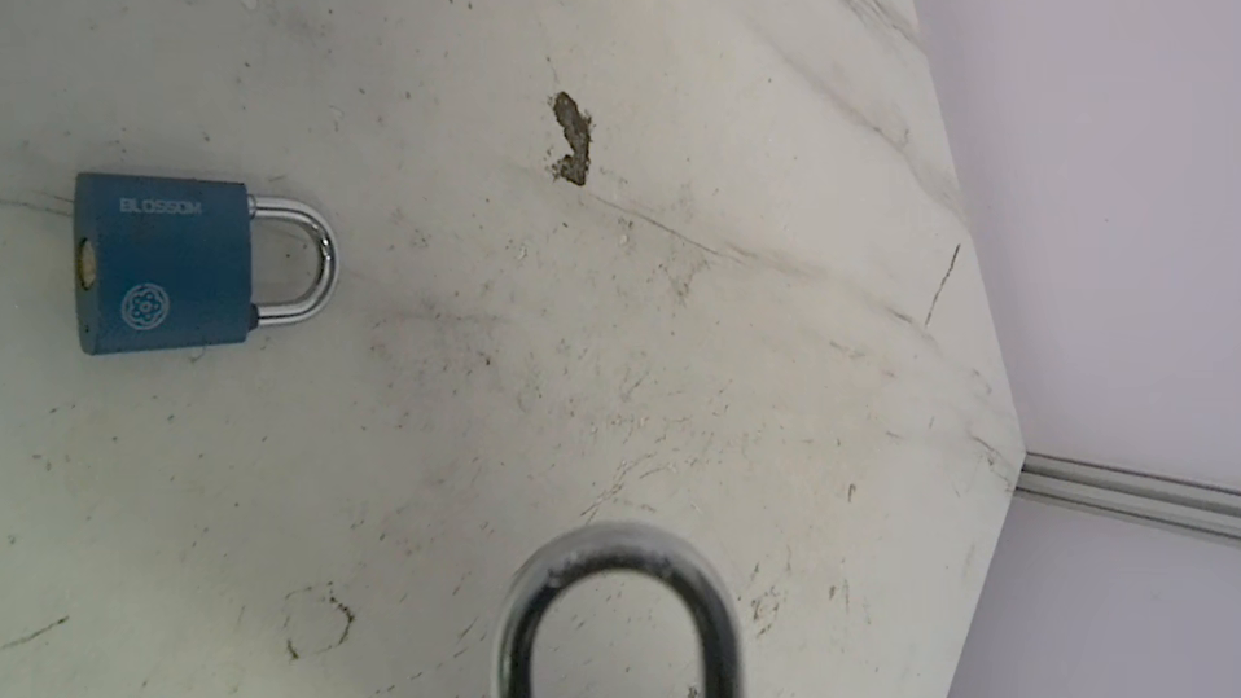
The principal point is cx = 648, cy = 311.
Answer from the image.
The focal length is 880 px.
Q: Please state where the blue padlock is relative to the camera as three numbers (x, y, z) in meters, using axes x forward, y right, z down.
A: (0.199, -0.106, -0.015)
